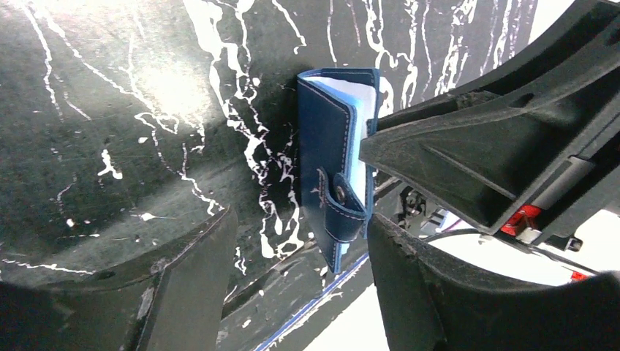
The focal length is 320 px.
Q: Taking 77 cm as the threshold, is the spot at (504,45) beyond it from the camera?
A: Nope
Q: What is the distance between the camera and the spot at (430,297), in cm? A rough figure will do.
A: 7 cm
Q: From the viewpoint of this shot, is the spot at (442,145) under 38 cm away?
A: Yep
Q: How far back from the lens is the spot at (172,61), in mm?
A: 153 mm
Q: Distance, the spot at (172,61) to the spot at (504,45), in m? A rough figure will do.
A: 0.46 m
